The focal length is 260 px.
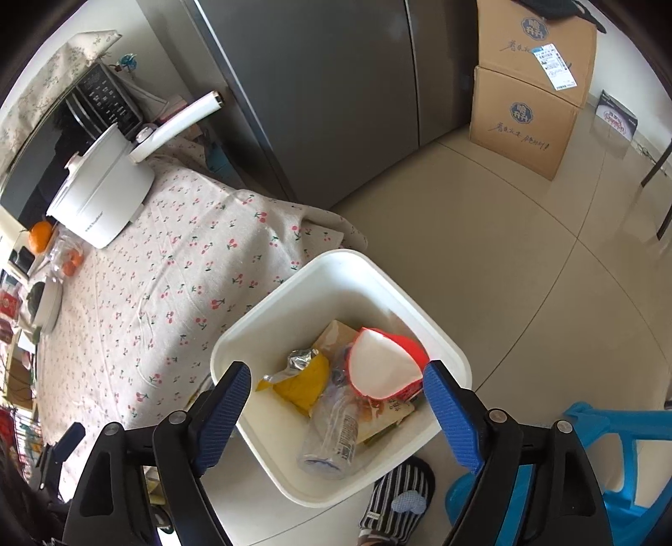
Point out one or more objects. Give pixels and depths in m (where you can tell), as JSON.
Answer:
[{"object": "red-rimmed paper bowl", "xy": [380, 372], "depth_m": 0.306}, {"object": "orange", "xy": [41, 236]}, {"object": "cherry-print tablecloth", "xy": [177, 269], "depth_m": 0.278}, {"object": "striped slipper", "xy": [399, 500], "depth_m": 0.319}, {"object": "blue plastic stool", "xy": [631, 462]}, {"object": "white bin", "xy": [269, 319], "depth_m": 0.306}]

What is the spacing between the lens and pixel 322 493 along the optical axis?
0.661ft

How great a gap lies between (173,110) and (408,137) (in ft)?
2.192

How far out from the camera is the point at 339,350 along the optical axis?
16.22 inches

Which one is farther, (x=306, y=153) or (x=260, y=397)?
(x=306, y=153)

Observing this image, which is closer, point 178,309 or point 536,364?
point 178,309

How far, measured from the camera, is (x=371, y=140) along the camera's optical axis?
0.531 metres

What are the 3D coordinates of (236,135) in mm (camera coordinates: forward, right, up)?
(520, -253, 401)

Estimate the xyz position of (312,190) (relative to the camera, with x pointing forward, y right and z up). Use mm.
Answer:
(537, -56, 232)

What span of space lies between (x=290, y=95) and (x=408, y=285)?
0.448 meters

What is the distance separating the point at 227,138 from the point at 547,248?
94.3 cm

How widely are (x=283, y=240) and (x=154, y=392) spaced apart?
0.238 metres

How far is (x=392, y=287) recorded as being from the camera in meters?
0.262

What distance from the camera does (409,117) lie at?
1.775 feet

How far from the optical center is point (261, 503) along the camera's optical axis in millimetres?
410

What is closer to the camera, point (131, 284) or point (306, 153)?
point (131, 284)

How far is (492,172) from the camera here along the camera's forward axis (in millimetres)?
624

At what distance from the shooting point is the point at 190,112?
0.312 meters
